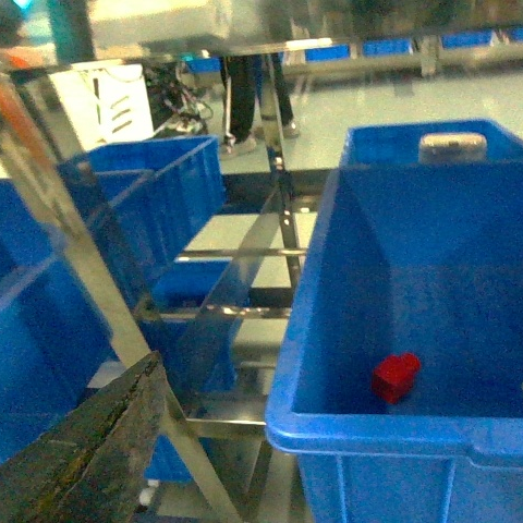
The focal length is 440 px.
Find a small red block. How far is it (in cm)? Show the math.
Position in the image: (394, 376)
Endpoints: (380, 397), (409, 353)
Size in the image = sqrt((409 - 380)^2 + (397 - 353)^2) = 53 px
Real size: about 5.8 cm
Depth = focal length * real size / size in the image = 440 * 5.8 / 53 = 48.2 cm
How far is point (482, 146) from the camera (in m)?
0.849
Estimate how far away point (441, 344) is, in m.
0.562
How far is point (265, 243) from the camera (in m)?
0.936
